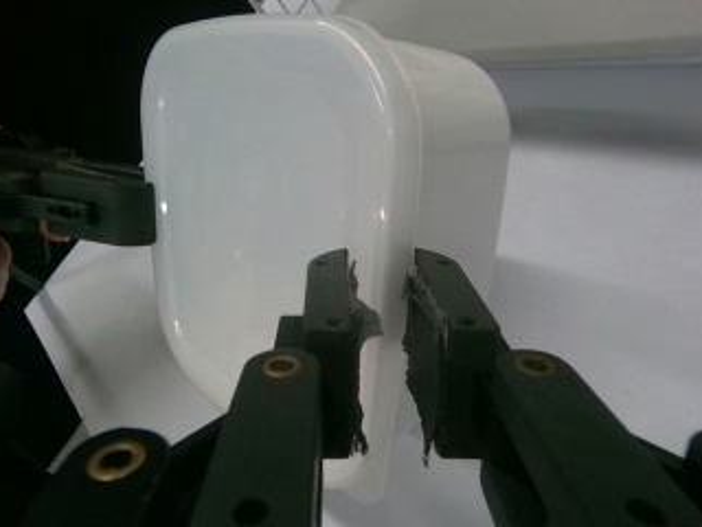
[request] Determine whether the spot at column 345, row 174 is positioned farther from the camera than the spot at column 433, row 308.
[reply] yes
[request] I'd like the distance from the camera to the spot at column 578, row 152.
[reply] 0.202m
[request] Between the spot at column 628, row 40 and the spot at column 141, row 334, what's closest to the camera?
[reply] the spot at column 628, row 40
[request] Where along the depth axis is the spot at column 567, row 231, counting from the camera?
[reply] 0.188m
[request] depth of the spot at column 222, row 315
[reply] 0.175m
